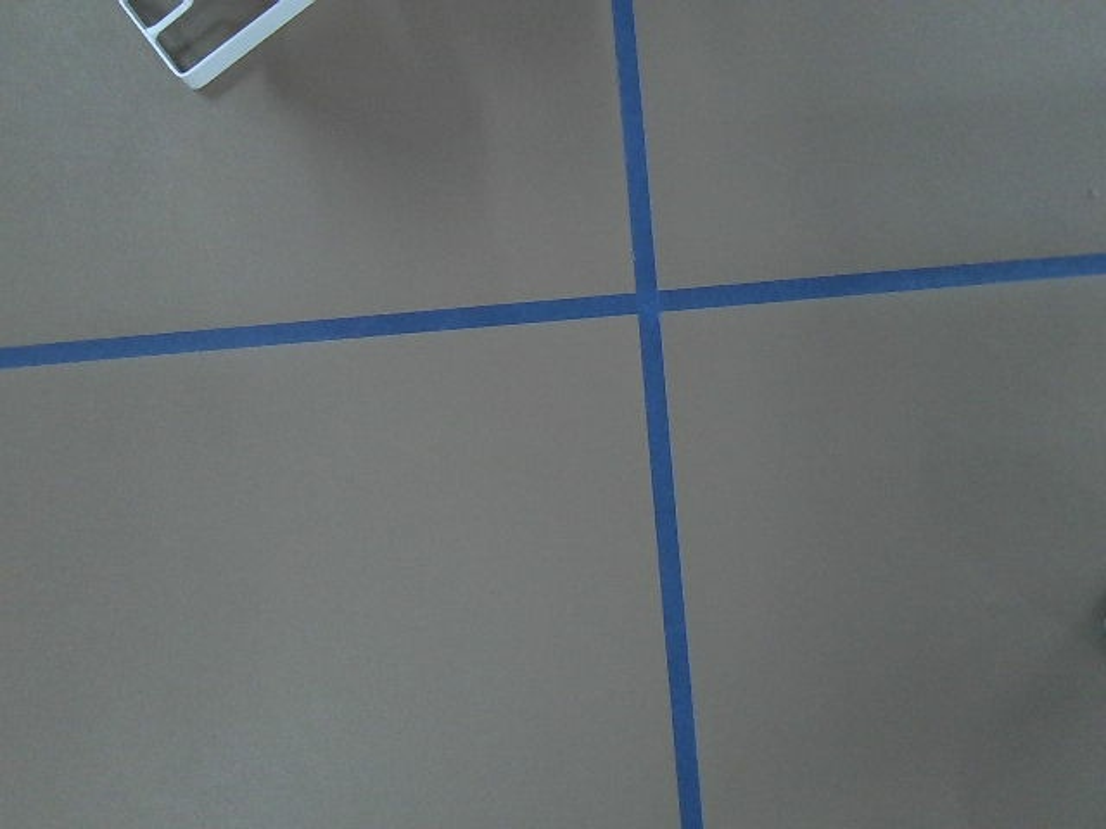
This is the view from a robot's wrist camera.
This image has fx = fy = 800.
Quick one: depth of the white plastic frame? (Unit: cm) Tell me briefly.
I'd say 37.7 cm.

